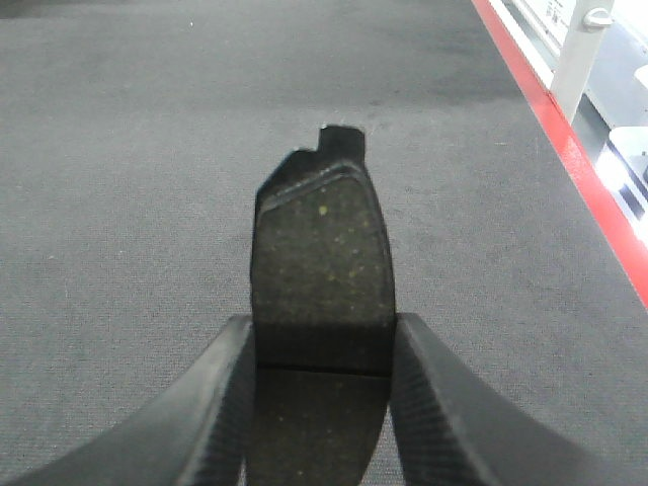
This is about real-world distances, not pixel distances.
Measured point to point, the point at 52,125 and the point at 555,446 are 64 centimetres apart.
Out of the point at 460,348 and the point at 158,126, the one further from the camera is the point at 158,126.
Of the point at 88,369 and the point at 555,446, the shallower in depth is the point at 555,446.
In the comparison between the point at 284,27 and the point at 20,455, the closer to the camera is the point at 20,455.
